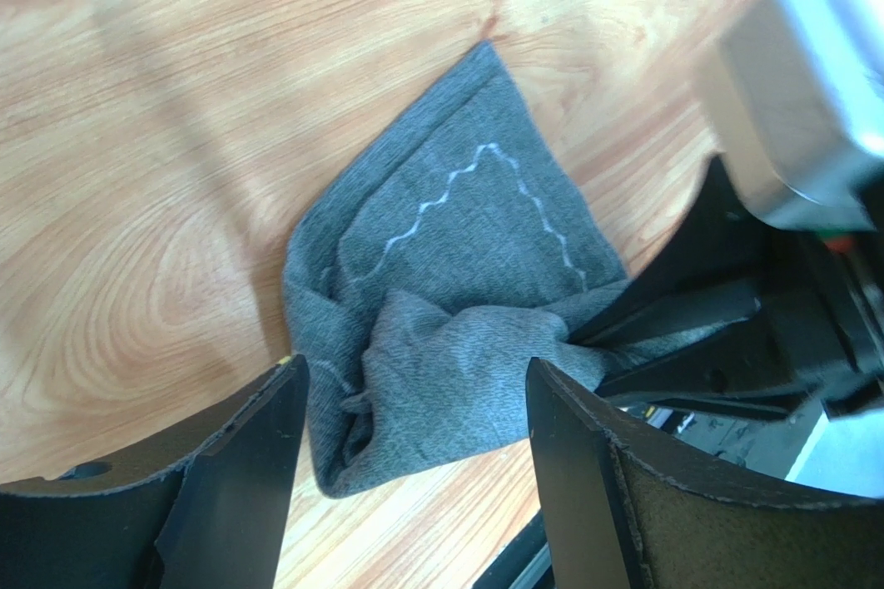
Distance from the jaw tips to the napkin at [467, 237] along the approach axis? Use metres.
Approximately 0.084 m.
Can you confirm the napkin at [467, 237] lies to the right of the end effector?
Yes.
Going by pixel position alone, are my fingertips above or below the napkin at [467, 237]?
Below.
